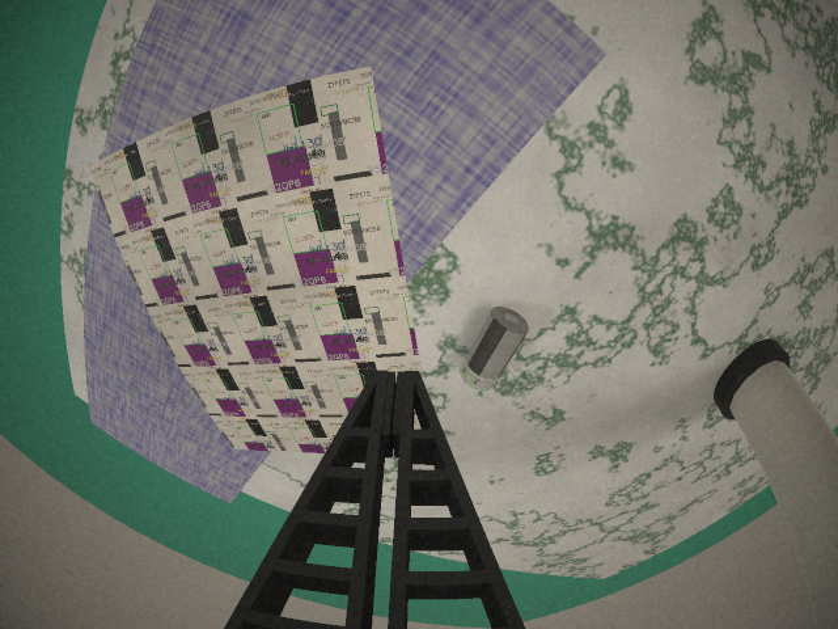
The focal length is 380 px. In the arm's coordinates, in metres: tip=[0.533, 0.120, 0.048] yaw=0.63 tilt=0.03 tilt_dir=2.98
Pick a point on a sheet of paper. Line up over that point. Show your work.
Sheet of paper: at (270, 256)
Spot straight below the gripper: (413, 251)
Offset right in the picture ≈ -0.088 m
Offset up in the picture ≈ -0.002 m
Picture right, in the arm's axes = (cos(yaw), sin(yaw)) = (cos(0.63), sin(0.63)) = (0.808, 0.589)
Picture up, in the arm's axes = (-sin(yaw), cos(yaw)) = (-0.589, 0.808)
Move = offset right × picture right + offset up × picture up = -0.088 × (0.808, 0.589) + (-0.002) × (-0.589, 0.808) = (-0.070, -0.053) m
Target = tip + move = (0.533, 0.120) + (-0.070, -0.053) = (0.463, 0.067) m
Length of the move = √((-0.070)² + (-0.053)²) = 0.088 m
Lined up to begin with (within 0.02 m)? 0.088 ≥ 0.02, so no
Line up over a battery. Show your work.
Battery: at (494, 347)
Spot straight below the gripper: (413, 251)
Offset right in the picture ≈ 0.049 m
Offset up in the picture ≈ -0.050 m
Picture right, in the arm's axes = (cos(yaw), sin(yaw)) = (cos(0.63), sin(0.63)) = (0.808, 0.589)
Picture up, in the arm's axes = (-sin(yaw), cos(yaw)) = (-0.589, 0.808)
Move = offset right × picture right + offset up × picture up = 0.049 × (0.808, 0.589) + (-0.050) × (-0.589, 0.808) = (0.069, -0.012) m
Target = tip + move = (0.533, 0.120) + (0.069, -0.012) = (0.602, 0.108) m
Length of the move = √(0.069² + (-0.012)²) = 0.070 m
Lined up to begin with (within 0.02 m)? 0.070 ≥ 0.02, so no
